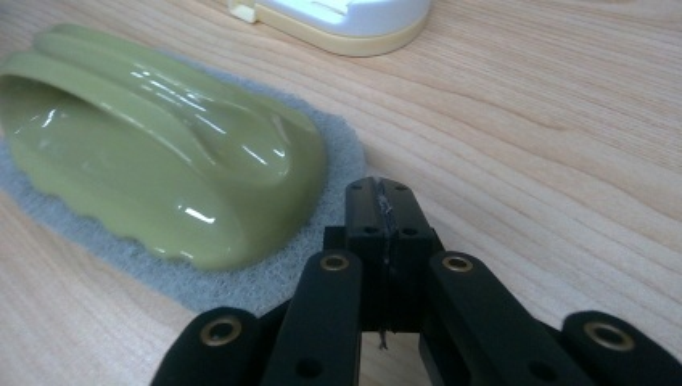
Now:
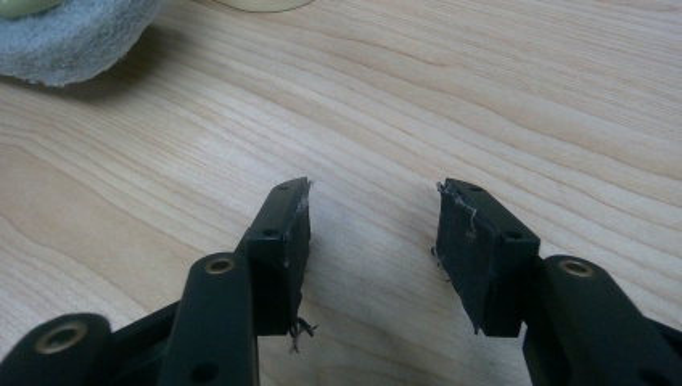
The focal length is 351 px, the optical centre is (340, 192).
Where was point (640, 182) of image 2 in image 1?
out of view
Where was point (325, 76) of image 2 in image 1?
[429, 138]
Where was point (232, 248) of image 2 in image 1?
hidden
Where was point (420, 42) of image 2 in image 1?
[532, 98]
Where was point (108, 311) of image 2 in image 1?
out of view
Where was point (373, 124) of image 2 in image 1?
[485, 201]
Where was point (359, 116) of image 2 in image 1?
[469, 190]
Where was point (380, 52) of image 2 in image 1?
[487, 109]
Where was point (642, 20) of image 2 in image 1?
out of view
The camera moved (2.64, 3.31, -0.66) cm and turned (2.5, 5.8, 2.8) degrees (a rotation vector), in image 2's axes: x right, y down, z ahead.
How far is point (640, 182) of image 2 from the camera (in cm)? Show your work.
Match in image 1: out of view, so can't triangulate
Depth ~ 12.3 cm
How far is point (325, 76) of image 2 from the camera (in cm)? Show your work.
Match in image 1: (429, 138)
Lens distortion: small
Corrected for the turn = (429, 138) rotated by (-2.5, -5.8, -2.8) degrees = (389, 151)
Disparity in y = 151 - 76 = 75 px
Pixels from centre = 151 - 192 = -41 px
Depth = (focal length * move down - pixels from centre * move ahead) / disparity = (351 * 3.31 - (-41) * (-0.66)) / 75 = (1161.81 - 27.06) / 75 = 1134.75 / 75 = 15.1 cm
